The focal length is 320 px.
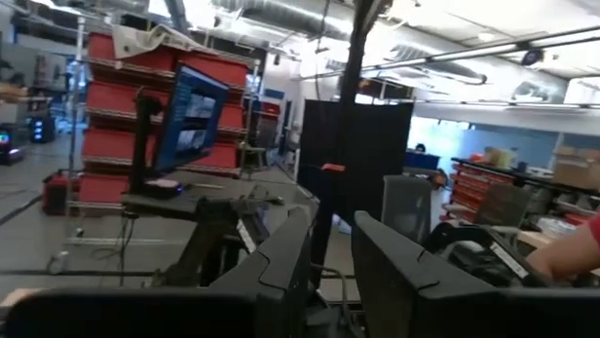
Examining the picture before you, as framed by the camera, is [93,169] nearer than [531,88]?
Yes

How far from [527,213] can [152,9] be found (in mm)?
4820

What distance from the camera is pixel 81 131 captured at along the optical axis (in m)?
2.303

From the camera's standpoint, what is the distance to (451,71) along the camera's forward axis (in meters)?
4.738

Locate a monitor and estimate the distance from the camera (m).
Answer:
(191, 119), 1.352 m

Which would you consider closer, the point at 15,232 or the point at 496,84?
the point at 15,232

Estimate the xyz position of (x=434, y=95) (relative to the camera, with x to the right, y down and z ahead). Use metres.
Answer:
(2.138, -1.158, 4.952)

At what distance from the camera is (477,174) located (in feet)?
11.217

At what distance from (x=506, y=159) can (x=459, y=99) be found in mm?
1960

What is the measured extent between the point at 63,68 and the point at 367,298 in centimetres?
590.7

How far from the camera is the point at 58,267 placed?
6.933 ft

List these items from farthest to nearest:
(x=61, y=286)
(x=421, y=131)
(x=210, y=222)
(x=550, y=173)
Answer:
1. (x=421, y=131)
2. (x=550, y=173)
3. (x=61, y=286)
4. (x=210, y=222)

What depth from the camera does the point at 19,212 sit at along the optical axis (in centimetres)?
285.3

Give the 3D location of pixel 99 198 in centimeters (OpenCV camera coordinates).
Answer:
(-146.3, 21.4, 231.5)

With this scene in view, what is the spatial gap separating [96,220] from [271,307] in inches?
128.17

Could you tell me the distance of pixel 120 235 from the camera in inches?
101.02

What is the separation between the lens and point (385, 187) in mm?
1991

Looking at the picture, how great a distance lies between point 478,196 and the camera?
3316 mm
